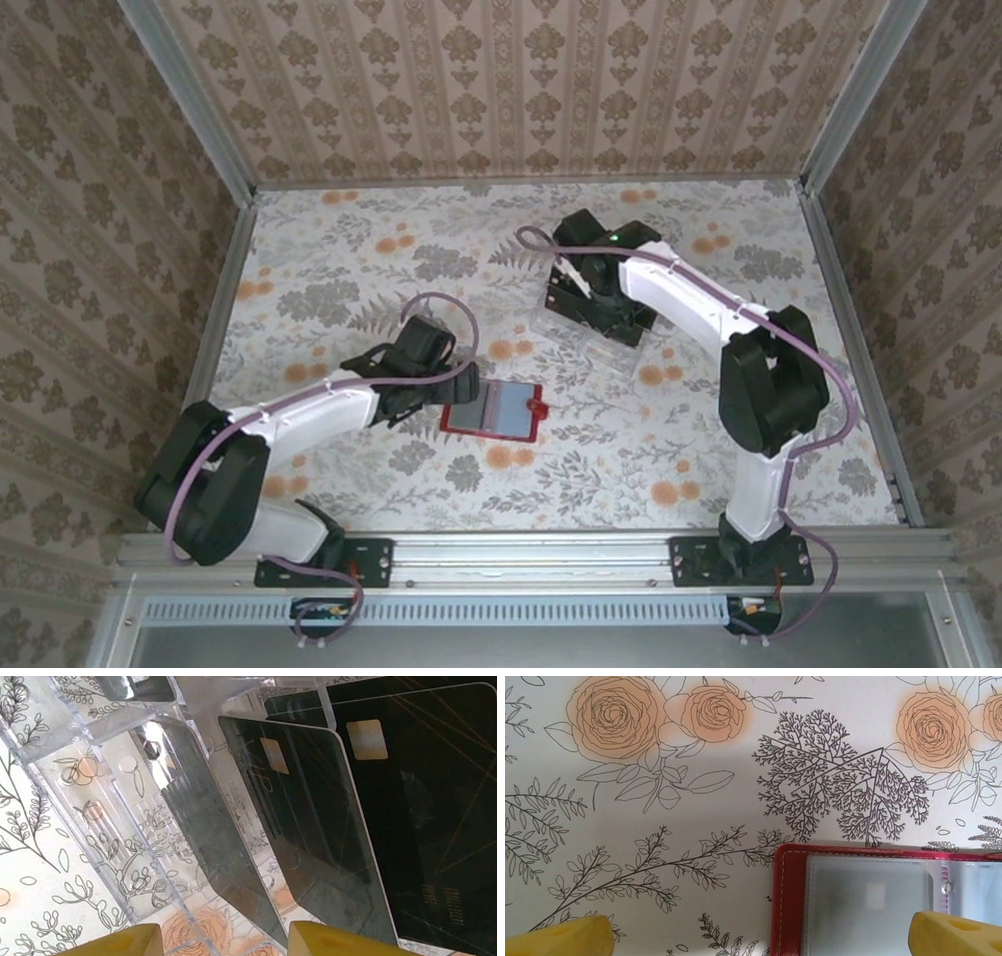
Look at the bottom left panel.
what correction lines the end effector up with the chip at pixel 365,740? horizontal and vertical 3.5 cm to the right / 4.0 cm up
What lateral offset separates the cards at pixel 427,817 from the gripper's fingertips? 5.1 cm to the right
At what distance from the camera does the cards at pixel 427,817 appear? 10.3 cm
